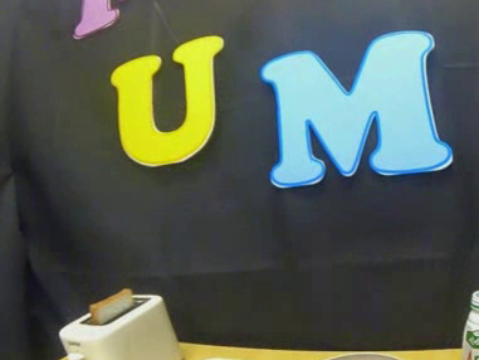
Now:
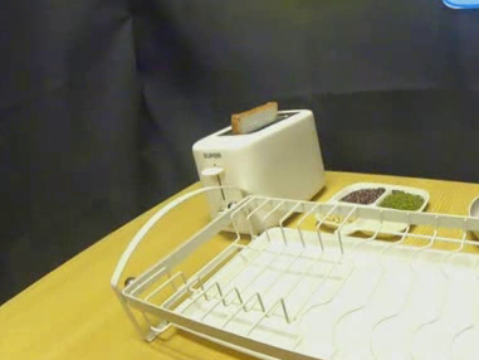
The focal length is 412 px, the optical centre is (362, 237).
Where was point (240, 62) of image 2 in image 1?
[103, 240]
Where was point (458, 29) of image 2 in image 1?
[285, 207]
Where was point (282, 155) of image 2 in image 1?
[136, 341]
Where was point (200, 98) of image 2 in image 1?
[75, 268]
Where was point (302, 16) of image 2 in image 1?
[155, 193]
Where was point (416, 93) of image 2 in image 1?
[252, 269]
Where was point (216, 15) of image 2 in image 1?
[85, 187]
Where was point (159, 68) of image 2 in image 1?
[41, 232]
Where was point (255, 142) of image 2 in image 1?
[110, 333]
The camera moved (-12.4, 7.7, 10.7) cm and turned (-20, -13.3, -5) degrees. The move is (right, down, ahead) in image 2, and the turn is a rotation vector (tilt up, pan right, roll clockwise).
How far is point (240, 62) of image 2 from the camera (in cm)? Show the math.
Match in image 1: (103, 240)
Lens distortion: too large to triangulate
Estimated depth ~ 81.2 cm
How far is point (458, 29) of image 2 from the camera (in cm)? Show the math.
Match in image 1: (285, 207)
Lens distortion: too large to triangulate
Estimated depth ~ 62.3 cm
